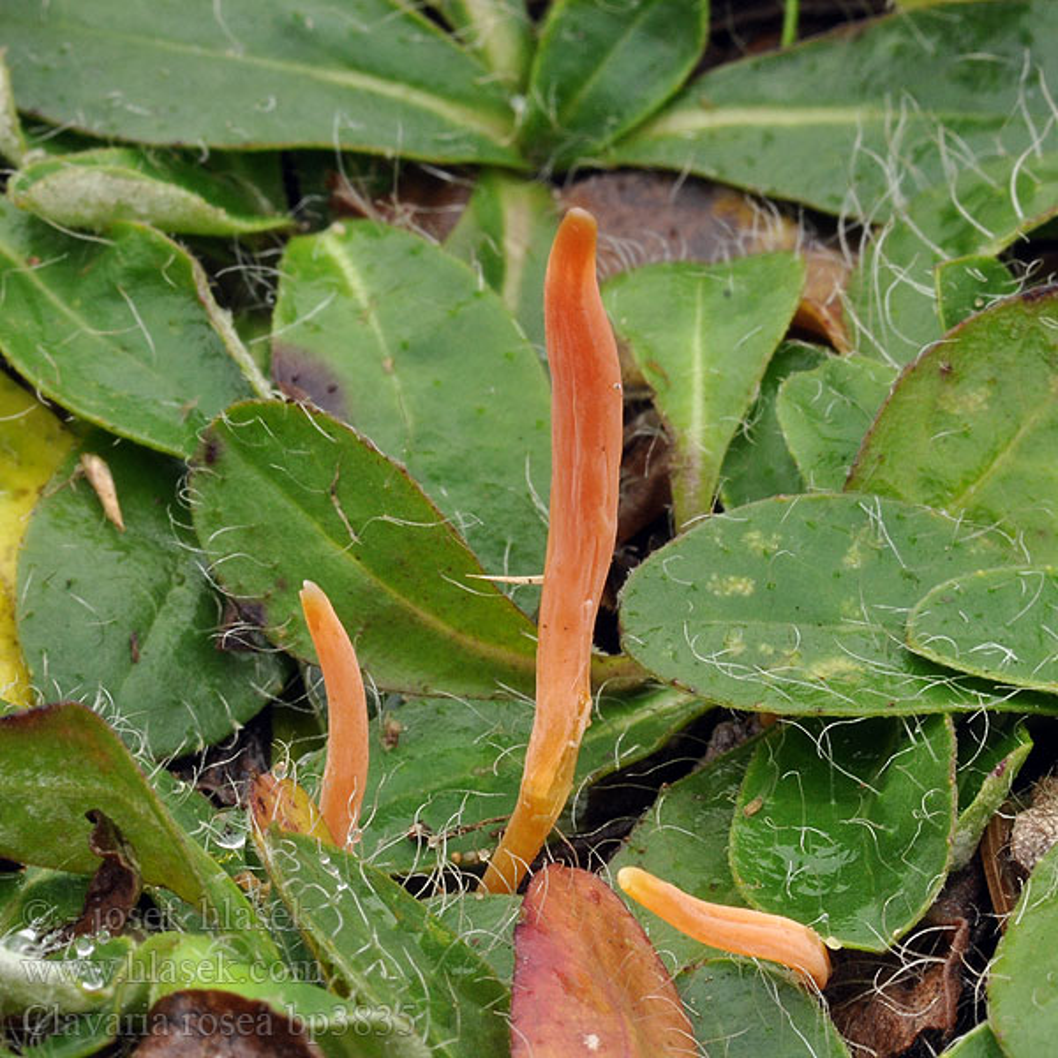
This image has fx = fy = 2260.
[request] How far away does the spot at (x=464, y=461) sit from the point where this was shot?
1. 4.1 centimeters
2. 7.6 centimeters
3. 14.1 centimeters
4. 26.4 centimeters
[reply] 3.
[request] What depth does the camera see the tall orange fungal club @ (x=566, y=538) at?
1. 11.4 centimeters
2. 4.6 centimeters
3. 7.3 centimeters
4. 3.0 centimeters
[reply] 1.
[request] Can you estimate how far the brown dried leaf @ (x=707, y=235) is from the tall orange fungal club @ (x=566, y=538)?
1. 5.4 centimeters
2. 2.8 centimeters
[reply] 1.
[request] Would the hairy green leaf @ (x=808, y=607) be more than 5 centimeters from the camera in this shot?
1. No
2. Yes
[reply] 2.
